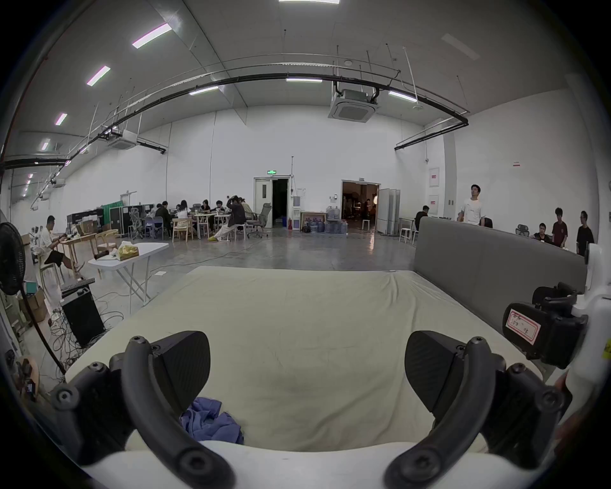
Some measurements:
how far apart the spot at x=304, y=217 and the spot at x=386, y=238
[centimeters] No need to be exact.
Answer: 319 cm.
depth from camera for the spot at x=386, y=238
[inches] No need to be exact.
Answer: 245 in.
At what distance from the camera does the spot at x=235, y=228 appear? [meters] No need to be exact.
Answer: 4.91 m.
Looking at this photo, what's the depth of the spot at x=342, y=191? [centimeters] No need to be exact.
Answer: 729 cm.
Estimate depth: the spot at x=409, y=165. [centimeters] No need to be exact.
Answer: 695 cm.
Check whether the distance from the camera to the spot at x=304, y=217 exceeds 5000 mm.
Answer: Yep.
